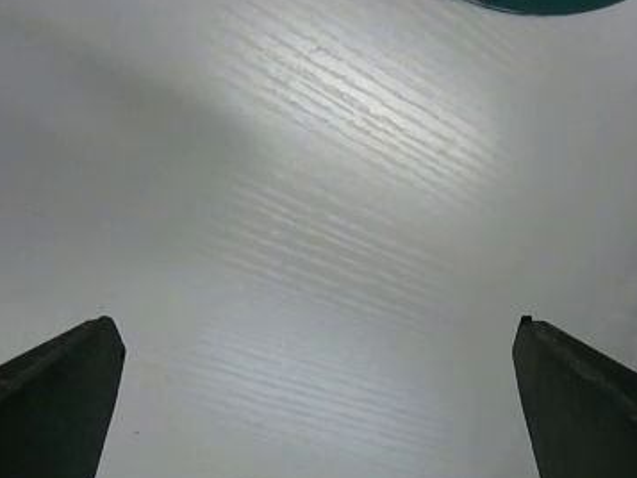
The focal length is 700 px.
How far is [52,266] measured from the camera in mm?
242

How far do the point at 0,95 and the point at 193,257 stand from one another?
3.22 inches

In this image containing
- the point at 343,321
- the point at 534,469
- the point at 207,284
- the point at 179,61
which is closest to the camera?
the point at 179,61

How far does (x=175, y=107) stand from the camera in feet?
0.774

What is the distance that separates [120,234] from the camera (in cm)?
24.5

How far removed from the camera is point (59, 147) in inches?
9.05

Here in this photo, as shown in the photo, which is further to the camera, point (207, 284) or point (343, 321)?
point (343, 321)

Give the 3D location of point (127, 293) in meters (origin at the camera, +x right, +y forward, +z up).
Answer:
(-0.068, 0.252, -0.020)

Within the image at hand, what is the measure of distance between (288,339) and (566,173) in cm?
13.3

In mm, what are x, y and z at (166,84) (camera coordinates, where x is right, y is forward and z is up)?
(-50, 232, 51)

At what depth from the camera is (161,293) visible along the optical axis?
0.839ft

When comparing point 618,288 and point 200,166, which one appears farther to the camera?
point 618,288

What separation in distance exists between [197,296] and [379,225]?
74 mm

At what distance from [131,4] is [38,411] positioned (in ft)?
0.496

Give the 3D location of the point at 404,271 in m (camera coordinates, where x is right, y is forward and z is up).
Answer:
(0.034, 0.279, -0.013)

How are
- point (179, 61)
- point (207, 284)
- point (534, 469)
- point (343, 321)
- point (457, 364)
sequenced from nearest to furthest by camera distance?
point (179, 61), point (207, 284), point (343, 321), point (457, 364), point (534, 469)

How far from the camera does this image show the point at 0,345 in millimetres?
246

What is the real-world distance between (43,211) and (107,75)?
5.0cm

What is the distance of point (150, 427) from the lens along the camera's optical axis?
273 millimetres

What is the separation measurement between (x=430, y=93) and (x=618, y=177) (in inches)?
3.85

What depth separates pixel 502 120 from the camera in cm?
27.0

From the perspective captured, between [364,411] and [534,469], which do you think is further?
[534,469]

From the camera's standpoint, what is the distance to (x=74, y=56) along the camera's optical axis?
0.729ft
